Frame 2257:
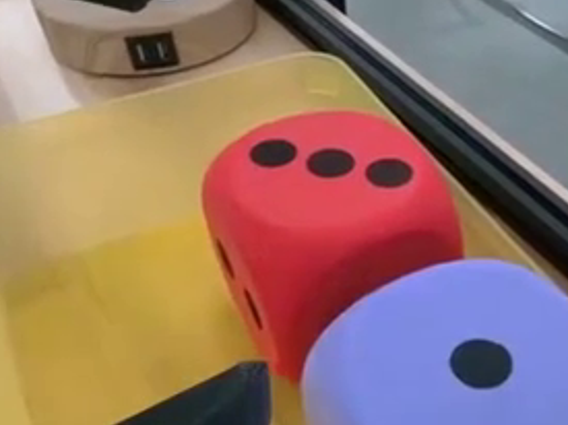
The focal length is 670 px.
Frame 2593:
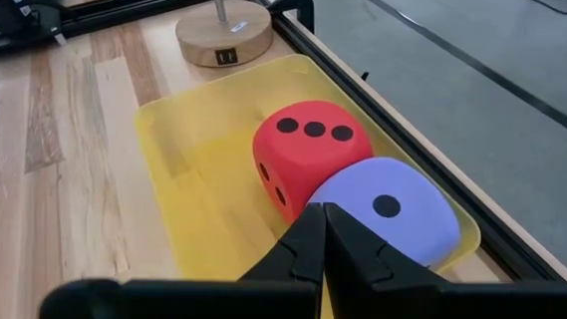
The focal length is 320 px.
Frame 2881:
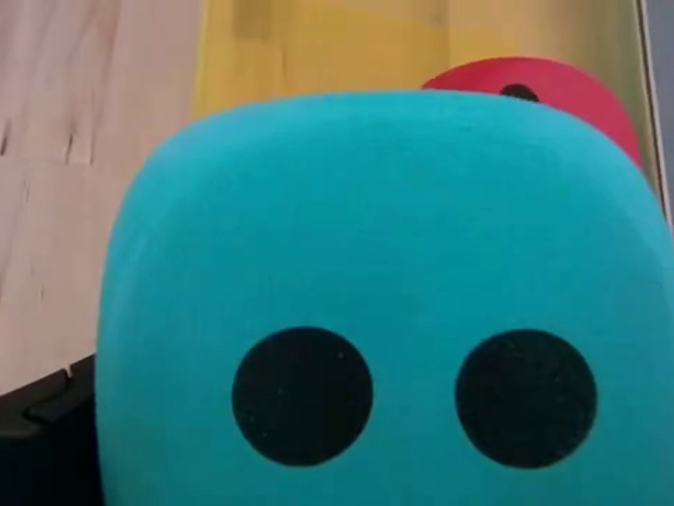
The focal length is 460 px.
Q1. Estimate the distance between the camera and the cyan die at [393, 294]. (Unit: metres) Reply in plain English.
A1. Around 0.056 m.

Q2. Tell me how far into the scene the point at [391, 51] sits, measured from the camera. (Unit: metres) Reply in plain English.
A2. I'd say 0.254 m.

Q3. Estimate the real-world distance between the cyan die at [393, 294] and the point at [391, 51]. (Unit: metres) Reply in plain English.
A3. Somewhere around 0.231 m.

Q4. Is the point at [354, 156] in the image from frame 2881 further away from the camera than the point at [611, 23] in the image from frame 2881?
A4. No.

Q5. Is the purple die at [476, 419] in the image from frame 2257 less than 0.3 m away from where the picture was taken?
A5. Yes.

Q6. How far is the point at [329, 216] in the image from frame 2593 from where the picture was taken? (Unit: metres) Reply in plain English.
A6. Maybe 0.092 m.

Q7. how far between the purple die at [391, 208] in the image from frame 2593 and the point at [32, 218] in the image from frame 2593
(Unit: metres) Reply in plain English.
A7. roughly 0.333 m

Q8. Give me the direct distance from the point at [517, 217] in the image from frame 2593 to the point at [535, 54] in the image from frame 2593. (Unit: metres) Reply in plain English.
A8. Close to 1.195 m.

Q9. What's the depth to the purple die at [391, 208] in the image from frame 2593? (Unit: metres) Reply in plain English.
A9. 0.206 m from the camera.

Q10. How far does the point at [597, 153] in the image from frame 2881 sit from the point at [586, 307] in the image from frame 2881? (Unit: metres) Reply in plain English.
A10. approx 0.020 m

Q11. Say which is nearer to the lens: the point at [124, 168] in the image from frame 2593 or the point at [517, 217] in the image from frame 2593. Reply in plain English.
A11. Closer: the point at [124, 168] in the image from frame 2593

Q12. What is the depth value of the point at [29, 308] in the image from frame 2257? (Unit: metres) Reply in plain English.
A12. I'd say 0.327 m.

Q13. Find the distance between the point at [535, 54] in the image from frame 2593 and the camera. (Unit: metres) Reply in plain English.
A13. The depth is 1.822 m.

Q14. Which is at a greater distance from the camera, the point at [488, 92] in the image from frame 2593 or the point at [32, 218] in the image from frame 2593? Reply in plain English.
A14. Probably the point at [488, 92] in the image from frame 2593.

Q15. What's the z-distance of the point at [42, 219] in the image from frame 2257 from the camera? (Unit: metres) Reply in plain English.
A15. Its depth is about 0.341 m.

